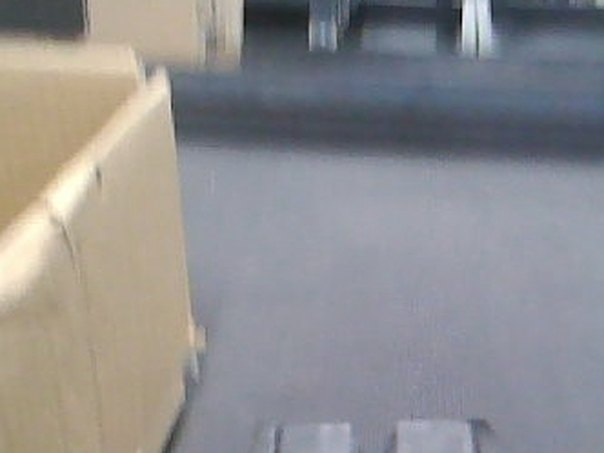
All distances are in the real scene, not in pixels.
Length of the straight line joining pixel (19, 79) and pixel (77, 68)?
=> Close to 3.3 cm.
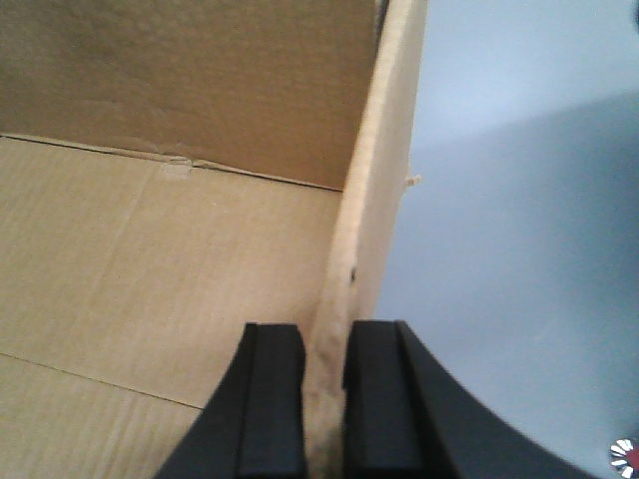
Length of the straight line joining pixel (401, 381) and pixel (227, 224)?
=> Close to 24.2 cm.
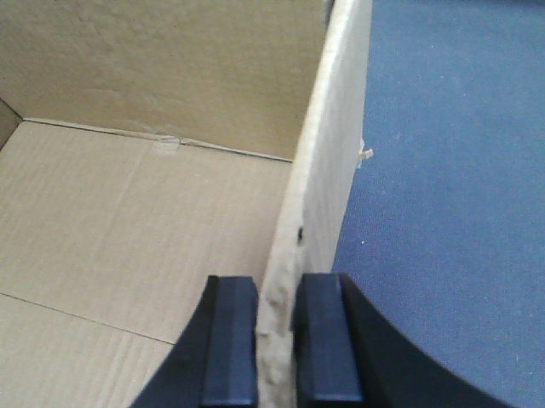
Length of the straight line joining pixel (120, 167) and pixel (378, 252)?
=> Close to 27.4 cm.
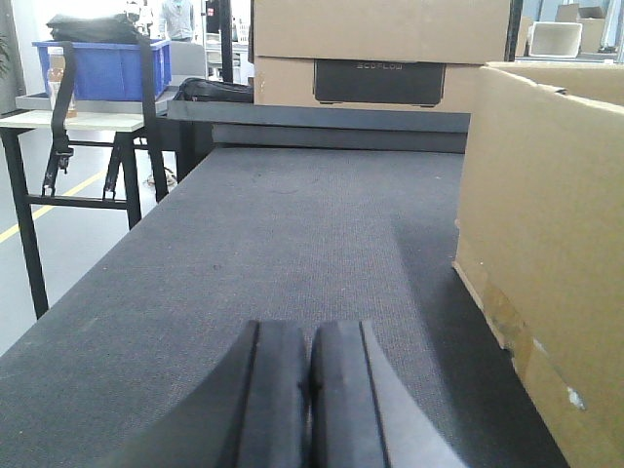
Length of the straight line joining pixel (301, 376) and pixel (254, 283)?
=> Close to 38.0 cm.
